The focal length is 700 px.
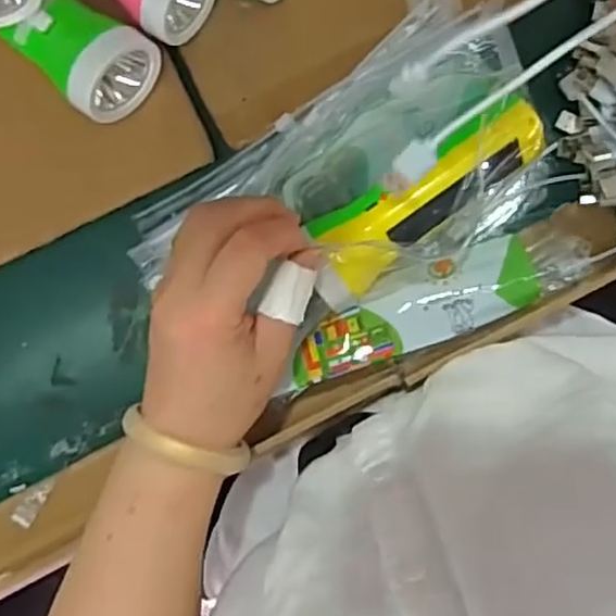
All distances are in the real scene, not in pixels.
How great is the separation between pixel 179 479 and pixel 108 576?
0.176ft

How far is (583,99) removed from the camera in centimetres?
39.1

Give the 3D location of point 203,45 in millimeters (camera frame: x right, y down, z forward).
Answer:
(-61, -159, 410)

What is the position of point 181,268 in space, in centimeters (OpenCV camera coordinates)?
(-5.8, -2.1, 33.9)

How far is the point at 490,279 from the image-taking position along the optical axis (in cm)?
39.8

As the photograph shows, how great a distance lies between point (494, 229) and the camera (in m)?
0.43

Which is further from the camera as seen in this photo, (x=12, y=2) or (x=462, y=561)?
(x=12, y=2)

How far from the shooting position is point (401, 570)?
0.29m

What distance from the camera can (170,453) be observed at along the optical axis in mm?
360

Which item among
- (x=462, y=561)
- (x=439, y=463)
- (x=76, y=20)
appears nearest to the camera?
(x=462, y=561)

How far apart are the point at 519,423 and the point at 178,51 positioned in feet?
0.94

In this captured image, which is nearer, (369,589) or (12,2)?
(369,589)

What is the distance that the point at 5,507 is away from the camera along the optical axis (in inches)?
18.74

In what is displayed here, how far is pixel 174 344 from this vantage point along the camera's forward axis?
1.124 ft

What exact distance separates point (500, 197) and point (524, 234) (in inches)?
1.11

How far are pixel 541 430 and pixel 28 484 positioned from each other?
323 millimetres

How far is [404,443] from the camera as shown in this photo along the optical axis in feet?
1.17

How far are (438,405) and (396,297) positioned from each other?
0.248 feet

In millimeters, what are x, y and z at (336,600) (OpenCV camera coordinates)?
(14, 116, 300)

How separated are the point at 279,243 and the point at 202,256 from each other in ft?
0.12

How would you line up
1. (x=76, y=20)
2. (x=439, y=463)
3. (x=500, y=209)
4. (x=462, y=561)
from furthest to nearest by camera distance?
1. (x=500, y=209)
2. (x=76, y=20)
3. (x=439, y=463)
4. (x=462, y=561)

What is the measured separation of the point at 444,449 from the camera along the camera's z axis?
1.109ft

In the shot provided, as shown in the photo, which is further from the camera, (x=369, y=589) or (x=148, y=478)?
(x=148, y=478)
